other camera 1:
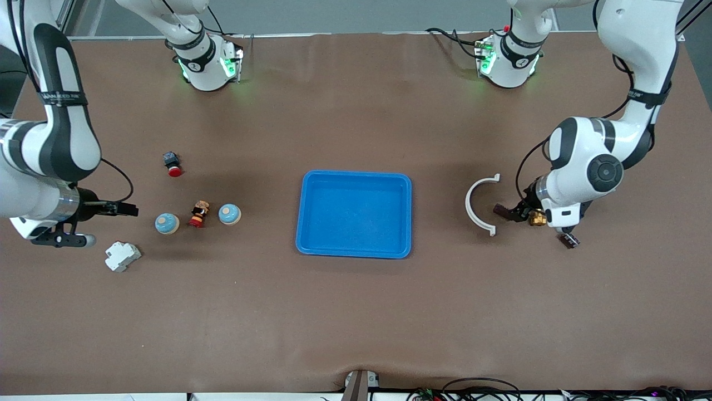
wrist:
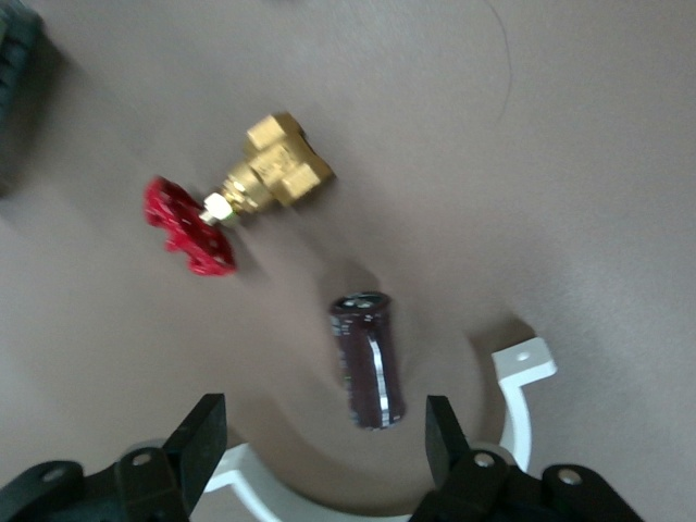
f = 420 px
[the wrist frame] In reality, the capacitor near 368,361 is 2.5 centimeters wide.
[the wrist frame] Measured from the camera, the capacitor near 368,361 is 19.6 centimeters away.
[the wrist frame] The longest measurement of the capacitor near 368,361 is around 6.6 centimeters.
